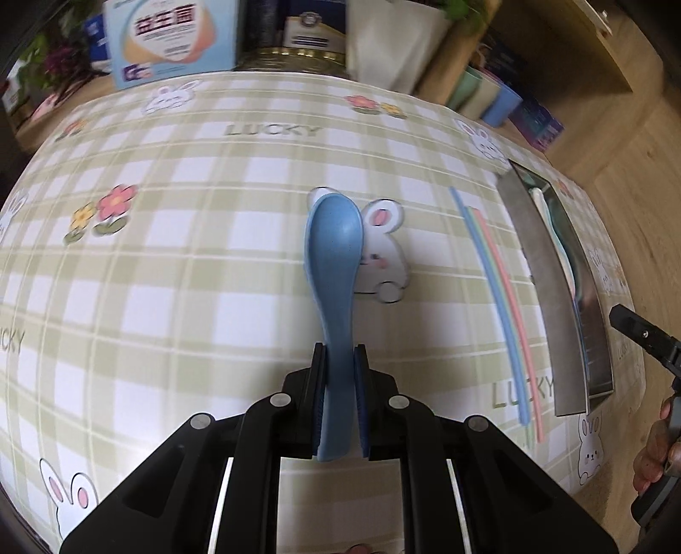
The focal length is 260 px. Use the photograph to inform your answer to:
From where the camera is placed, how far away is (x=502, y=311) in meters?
0.186

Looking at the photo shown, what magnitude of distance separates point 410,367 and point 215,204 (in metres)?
0.174

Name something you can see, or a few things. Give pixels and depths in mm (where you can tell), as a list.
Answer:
- checked tablecloth (170, 273): 143 mm
- tin (298, 41)
- pale blue carton (170, 38)

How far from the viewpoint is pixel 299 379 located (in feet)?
0.312

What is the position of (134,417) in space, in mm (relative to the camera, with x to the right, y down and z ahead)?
(-118, 77, 102)

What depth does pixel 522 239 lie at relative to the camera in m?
0.230

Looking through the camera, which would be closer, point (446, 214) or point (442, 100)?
point (446, 214)

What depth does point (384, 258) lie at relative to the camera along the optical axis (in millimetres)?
181

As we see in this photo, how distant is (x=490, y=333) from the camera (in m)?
0.175

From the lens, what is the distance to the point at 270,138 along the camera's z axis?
0.213m

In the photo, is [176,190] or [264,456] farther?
[176,190]

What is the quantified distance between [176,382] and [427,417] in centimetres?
12.8

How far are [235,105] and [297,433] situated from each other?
311mm

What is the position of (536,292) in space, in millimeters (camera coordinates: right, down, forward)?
(197, 9, 208)

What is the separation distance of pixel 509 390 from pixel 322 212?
0.186m

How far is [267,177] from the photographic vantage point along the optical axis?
0.625 ft

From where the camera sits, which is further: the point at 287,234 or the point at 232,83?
the point at 232,83

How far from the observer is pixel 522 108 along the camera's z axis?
1.528ft
